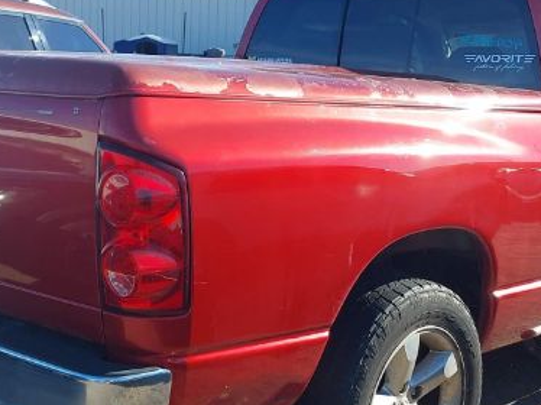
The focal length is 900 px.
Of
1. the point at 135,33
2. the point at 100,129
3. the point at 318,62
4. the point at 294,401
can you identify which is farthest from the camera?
the point at 135,33

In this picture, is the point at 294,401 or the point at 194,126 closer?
the point at 194,126

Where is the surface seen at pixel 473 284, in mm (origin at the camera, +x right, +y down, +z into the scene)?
(753, 303, 3309)

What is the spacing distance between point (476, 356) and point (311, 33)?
1.96 meters

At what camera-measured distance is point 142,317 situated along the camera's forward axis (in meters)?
2.23

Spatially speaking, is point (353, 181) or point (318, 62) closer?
point (353, 181)

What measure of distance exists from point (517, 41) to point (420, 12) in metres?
0.48

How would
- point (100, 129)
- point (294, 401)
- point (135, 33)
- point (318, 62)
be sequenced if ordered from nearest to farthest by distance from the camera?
point (100, 129) < point (294, 401) < point (318, 62) < point (135, 33)

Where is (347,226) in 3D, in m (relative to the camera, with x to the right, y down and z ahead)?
(0.22, 0.07, 2.59)

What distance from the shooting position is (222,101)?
237cm

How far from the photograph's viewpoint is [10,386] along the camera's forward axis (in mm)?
2325

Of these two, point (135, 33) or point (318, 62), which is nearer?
point (318, 62)

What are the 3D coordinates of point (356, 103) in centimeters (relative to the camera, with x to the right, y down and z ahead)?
(26, -29, 271)

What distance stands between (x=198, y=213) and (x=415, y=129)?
0.93 metres

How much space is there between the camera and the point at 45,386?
7.33ft

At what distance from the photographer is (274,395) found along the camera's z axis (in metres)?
2.57

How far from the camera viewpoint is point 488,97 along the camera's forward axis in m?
3.22

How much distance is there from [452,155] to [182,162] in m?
1.10

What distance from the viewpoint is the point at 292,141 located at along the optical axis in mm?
2471

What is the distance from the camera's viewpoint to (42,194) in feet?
7.72

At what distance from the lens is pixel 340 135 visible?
2605mm

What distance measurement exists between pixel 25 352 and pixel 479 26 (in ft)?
8.05

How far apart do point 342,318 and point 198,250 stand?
715mm
